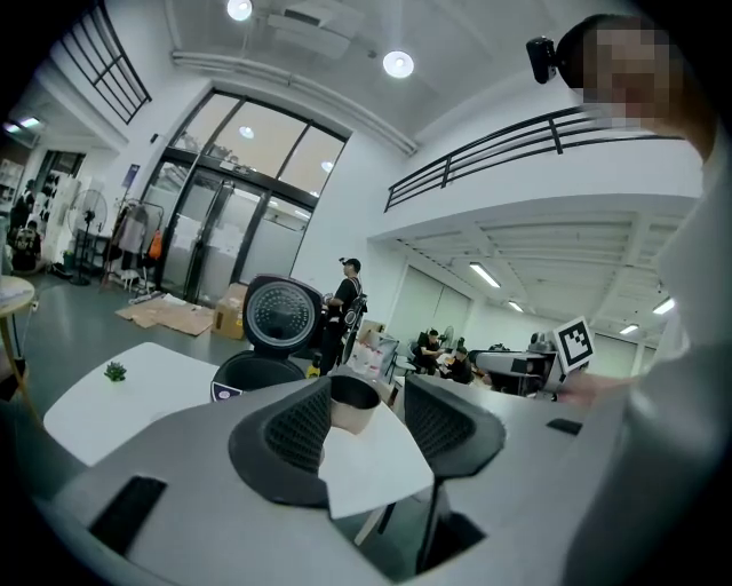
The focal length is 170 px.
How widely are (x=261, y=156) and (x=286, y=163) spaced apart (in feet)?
1.71

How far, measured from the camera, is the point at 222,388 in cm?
27.1

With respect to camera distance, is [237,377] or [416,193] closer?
[237,377]

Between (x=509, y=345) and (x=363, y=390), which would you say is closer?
(x=363, y=390)

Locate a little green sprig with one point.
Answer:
(116, 370)

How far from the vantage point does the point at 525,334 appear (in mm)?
4043

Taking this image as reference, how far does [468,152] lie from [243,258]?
4092 millimetres

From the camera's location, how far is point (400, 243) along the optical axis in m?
3.79

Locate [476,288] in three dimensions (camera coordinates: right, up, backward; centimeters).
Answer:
(368.7, 12.7, -527.3)

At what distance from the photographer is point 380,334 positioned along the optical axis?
3489 mm

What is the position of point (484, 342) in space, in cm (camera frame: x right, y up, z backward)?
(387.6, -165.9, -496.4)

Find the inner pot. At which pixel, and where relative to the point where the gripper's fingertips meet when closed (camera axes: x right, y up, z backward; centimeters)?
(352, 401), offset (-7.0, -41.9, -56.9)

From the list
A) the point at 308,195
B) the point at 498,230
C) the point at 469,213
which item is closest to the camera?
the point at 469,213

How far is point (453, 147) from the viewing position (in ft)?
7.26

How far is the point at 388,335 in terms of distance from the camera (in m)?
3.76

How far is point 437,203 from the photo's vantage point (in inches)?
78.03

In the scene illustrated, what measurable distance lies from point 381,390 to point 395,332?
5.518 ft

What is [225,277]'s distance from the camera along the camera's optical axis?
2606 mm

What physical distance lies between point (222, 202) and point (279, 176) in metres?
1.17
